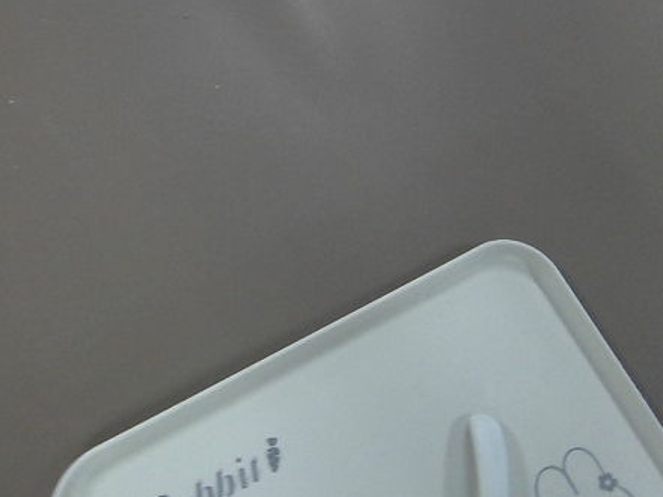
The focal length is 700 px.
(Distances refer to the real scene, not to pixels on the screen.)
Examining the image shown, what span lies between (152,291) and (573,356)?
242 millimetres

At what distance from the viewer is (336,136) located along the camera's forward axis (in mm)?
436

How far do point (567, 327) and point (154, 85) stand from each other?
0.941ft

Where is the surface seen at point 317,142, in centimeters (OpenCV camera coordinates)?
(-0.9, -6.6, 43.2)

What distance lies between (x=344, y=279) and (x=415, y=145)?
0.102 m

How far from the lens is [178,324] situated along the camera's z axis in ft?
1.245

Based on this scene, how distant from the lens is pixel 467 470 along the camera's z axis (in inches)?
14.96

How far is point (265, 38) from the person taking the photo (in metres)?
0.452

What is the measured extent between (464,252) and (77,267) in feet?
0.736

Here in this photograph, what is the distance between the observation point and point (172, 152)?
413mm

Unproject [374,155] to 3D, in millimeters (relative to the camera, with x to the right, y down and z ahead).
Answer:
(27, -58, 436)

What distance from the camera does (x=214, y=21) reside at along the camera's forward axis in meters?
0.450

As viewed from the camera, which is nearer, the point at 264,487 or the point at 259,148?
the point at 264,487

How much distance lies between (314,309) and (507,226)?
0.132 metres

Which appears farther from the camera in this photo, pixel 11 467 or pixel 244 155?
pixel 244 155

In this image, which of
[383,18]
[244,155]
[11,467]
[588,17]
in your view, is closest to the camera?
[11,467]

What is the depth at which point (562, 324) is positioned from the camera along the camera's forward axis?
41.8 cm

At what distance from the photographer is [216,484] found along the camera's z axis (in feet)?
1.162

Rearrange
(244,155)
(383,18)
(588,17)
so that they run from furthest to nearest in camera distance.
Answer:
(588,17) > (383,18) > (244,155)

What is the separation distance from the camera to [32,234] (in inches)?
15.01

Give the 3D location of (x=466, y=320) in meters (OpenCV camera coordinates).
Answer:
(0.077, 0.041, 0.409)

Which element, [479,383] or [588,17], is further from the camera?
[588,17]

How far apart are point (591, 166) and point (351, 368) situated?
0.210m
